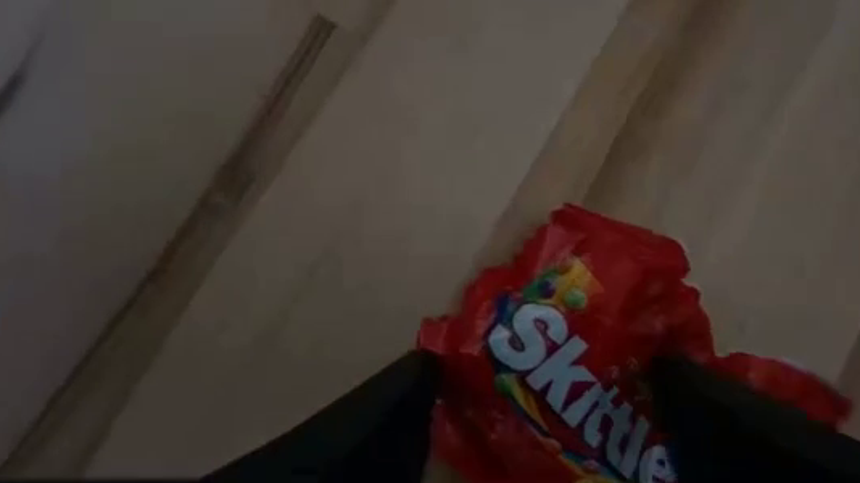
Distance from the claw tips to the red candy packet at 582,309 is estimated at 22 mm.
